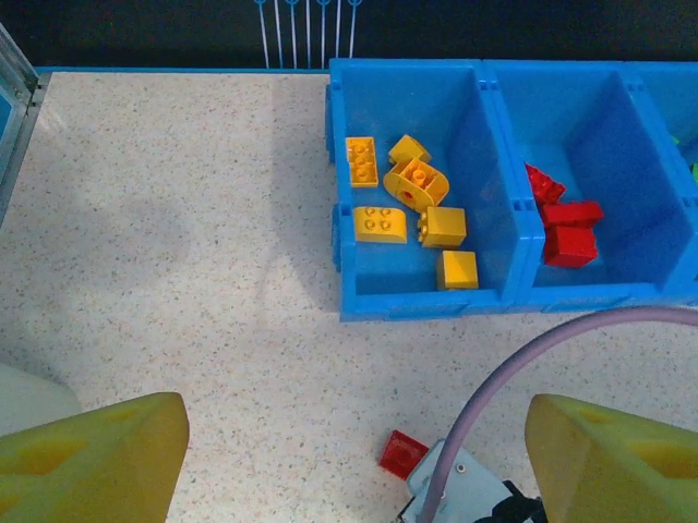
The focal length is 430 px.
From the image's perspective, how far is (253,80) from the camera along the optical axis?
542 mm

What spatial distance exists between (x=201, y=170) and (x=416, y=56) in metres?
0.324

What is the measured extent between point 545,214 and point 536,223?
0.114m

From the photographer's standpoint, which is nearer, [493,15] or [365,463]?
[365,463]

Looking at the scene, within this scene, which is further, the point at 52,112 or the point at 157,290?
the point at 52,112

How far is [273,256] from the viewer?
1.439ft

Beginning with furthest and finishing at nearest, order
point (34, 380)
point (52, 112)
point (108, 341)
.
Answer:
point (52, 112) > point (108, 341) > point (34, 380)

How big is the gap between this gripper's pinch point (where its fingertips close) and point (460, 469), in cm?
20.8

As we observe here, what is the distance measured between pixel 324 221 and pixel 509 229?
0.194 m

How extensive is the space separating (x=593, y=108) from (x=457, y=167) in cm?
16.3

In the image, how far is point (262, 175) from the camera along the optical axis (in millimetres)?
480

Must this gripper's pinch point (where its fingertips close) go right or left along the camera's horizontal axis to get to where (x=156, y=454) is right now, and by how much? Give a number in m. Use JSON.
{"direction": "left", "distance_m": 0.038}

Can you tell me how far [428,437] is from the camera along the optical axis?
37.4cm

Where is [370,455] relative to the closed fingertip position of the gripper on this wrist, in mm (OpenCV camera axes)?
(17, 134, 271)

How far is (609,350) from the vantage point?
1.372 feet

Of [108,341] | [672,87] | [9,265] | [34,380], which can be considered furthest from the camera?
[672,87]

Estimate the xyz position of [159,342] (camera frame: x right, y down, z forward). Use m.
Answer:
(-0.176, 0.076, 0.394)

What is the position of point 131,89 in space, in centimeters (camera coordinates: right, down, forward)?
(-27.0, -21.3, 52.3)

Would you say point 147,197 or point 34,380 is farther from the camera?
point 147,197

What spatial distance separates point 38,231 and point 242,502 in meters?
0.339

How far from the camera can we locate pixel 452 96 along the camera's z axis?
437mm

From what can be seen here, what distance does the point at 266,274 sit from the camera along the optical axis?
0.430 m

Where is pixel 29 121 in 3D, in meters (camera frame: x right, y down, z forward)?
(-0.380, -0.166, 0.500)

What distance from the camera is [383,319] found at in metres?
0.398

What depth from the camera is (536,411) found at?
3.50 inches

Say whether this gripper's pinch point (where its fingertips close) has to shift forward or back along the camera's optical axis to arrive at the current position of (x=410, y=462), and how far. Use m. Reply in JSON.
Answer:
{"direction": "forward", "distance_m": 0.252}

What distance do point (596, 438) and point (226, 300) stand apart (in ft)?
1.254
